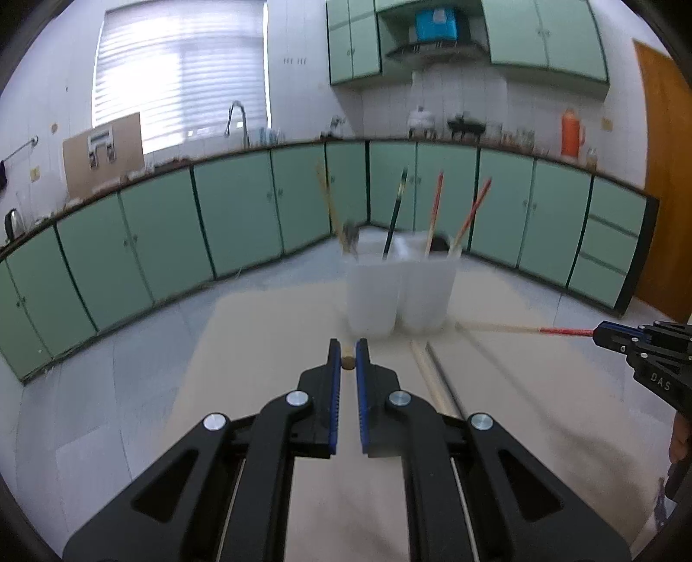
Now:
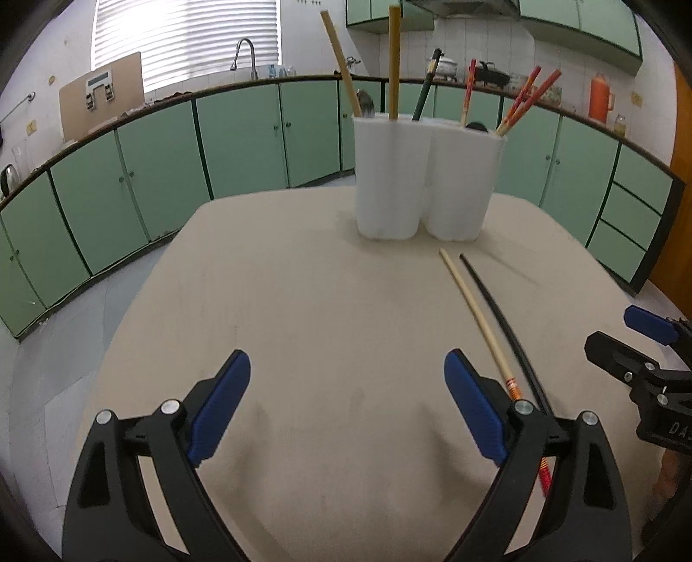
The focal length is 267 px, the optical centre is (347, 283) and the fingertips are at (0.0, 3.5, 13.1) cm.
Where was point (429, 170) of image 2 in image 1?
[401, 289]
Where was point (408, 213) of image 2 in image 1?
[386, 317]
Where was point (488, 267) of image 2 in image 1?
[447, 353]
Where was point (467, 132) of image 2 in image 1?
[428, 260]
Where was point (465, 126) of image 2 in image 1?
[429, 251]
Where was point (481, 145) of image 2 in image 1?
[440, 269]
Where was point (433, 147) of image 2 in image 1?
[402, 275]
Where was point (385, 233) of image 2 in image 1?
[370, 331]
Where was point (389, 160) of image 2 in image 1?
[369, 288]
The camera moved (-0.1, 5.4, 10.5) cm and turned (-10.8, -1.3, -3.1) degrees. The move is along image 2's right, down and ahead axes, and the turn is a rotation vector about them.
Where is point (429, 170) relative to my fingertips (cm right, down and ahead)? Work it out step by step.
Match in image 1: (401, 289)
Lens distortion: too large to triangulate
Estimated depth ≈ 22.7 cm
Right of the camera ≈ 7.7 cm
Down from the camera ≈ -10.7 cm
Offset = (right, down, depth) - fingertips = (7.7, -10.7, 22.7) - (0.0, 3.5, 13.1) = (7.7, -14.2, 9.6) cm
Between the fingers? no
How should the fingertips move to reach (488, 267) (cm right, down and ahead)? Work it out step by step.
Match in image 1: (447, 353)
Lens distortion: too large to triangulate
Estimated depth ≈ 23.5 cm
Right of the camera ≈ 13.8 cm
Down from the camera ≈ -1.6 cm
Offset = (right, down, depth) - fingertips = (13.8, -1.6, 23.5) - (0.0, 3.5, 13.1) = (13.8, -5.1, 10.4) cm
Between the fingers? no
